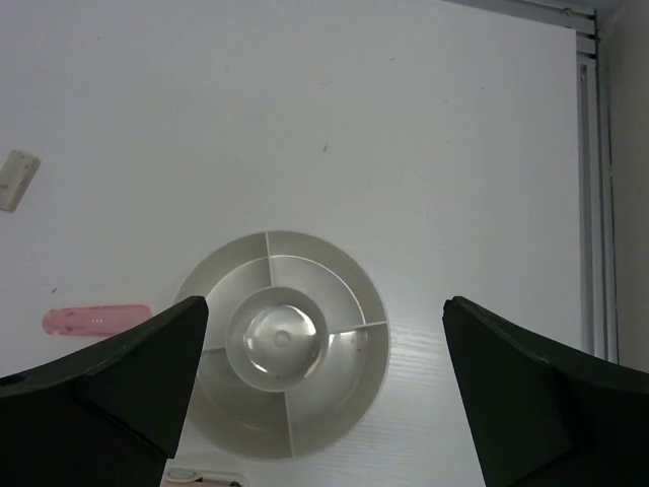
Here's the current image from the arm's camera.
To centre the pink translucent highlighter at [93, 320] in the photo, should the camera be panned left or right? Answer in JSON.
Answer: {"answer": "left"}
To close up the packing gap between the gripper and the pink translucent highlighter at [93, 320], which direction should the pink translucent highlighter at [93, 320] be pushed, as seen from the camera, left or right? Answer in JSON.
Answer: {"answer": "right"}
